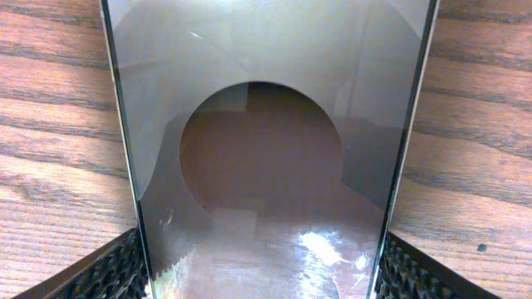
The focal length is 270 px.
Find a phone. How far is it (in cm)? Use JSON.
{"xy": [268, 86], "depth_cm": 6.8}
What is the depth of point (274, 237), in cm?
8.5
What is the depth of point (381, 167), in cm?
7.5
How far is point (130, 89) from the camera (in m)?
0.069
